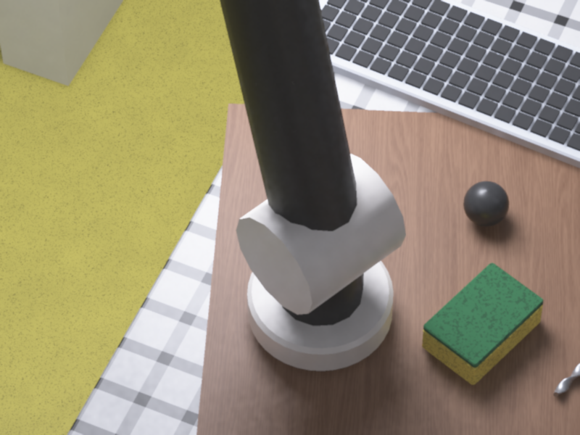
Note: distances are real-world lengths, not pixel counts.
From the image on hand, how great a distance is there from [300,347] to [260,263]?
0.092m

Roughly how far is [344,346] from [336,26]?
0.390m

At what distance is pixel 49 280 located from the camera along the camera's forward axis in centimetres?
321.8

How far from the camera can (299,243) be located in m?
2.008

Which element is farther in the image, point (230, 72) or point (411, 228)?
point (230, 72)

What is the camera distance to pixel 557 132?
227.2 cm

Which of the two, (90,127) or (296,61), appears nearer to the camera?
(296,61)

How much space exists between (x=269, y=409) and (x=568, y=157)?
395 mm

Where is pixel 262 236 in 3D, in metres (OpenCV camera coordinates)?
(-0.024, 0.016, 2.033)

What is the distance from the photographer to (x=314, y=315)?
2106 millimetres

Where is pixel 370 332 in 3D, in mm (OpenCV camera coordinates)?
(71, 102, 2116)

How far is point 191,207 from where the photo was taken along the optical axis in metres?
3.290

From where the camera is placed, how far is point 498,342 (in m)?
2.108

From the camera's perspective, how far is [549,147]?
2.265 m

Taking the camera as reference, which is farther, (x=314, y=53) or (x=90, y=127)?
(x=90, y=127)

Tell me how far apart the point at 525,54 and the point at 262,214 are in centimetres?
42.5

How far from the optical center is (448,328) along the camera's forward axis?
83.34 inches
